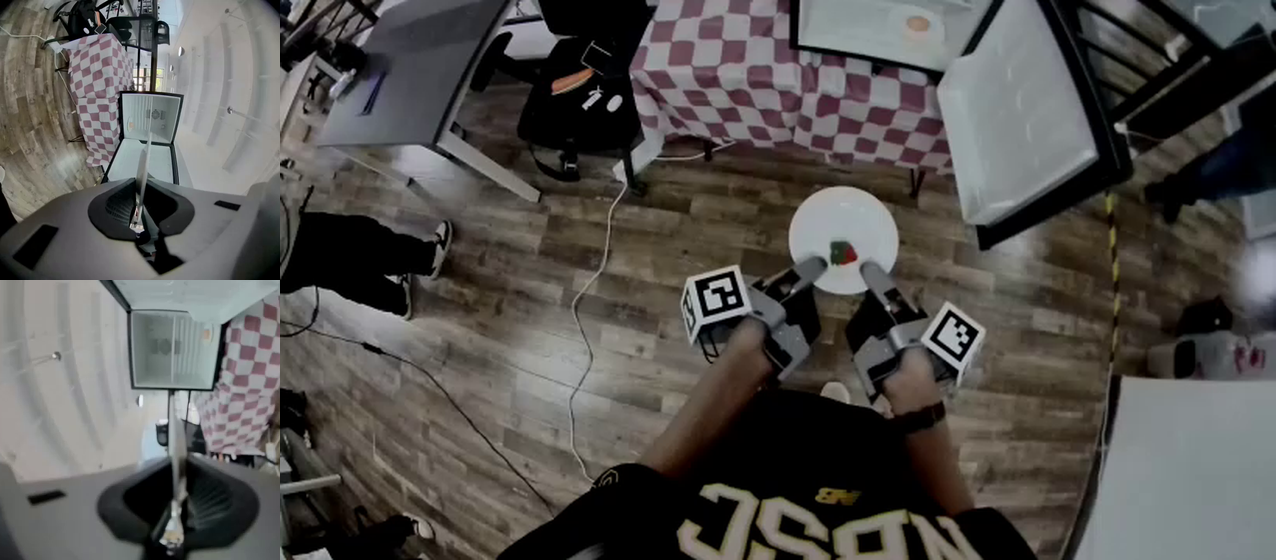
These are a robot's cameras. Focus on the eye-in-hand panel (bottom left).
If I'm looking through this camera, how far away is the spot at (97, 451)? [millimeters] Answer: About 4237 mm from the camera.
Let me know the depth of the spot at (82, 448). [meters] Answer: The spot at (82, 448) sits about 3.84 m away.
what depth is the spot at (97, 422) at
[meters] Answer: Approximately 4.31 m.
